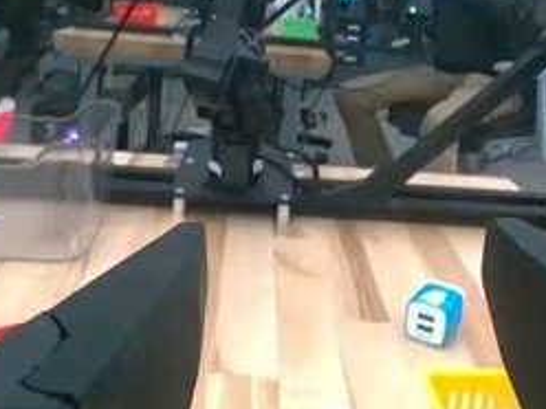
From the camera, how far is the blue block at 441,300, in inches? 20.5 inches
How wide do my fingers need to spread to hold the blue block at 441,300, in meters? 0.041 meters
